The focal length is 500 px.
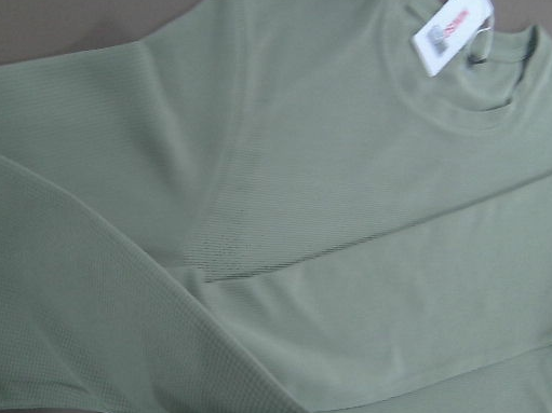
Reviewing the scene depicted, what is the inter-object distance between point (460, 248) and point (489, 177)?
0.072 m

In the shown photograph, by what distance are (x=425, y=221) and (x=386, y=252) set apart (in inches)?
1.91

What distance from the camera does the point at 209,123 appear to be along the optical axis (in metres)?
0.331

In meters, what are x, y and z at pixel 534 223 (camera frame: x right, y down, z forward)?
(0.252, 0.017, 0.493)

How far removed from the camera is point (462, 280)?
45.1 centimetres

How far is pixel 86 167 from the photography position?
0.297 meters

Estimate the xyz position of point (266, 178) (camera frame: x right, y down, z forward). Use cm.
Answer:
(-0.7, -2.0, 35.3)

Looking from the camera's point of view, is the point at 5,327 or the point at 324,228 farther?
the point at 324,228

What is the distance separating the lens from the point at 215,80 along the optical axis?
332 mm

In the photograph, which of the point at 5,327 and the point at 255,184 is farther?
the point at 255,184

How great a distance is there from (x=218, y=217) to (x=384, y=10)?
0.209 metres

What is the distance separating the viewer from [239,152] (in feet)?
1.123

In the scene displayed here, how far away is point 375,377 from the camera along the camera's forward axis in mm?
403

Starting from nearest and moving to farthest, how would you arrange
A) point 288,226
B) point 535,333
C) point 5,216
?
1. point 5,216
2. point 288,226
3. point 535,333

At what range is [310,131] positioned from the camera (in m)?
0.368

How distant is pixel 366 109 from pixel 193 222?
163 millimetres

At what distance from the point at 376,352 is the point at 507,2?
33.4cm

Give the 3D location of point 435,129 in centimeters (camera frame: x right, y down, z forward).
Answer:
(13.5, -6.5, 42.6)

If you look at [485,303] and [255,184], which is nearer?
[255,184]

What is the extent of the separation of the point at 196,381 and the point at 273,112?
0.215 metres

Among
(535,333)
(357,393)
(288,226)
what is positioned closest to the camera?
(288,226)

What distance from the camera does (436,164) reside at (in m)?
0.429

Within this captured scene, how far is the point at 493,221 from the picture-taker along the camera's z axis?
1.526 feet
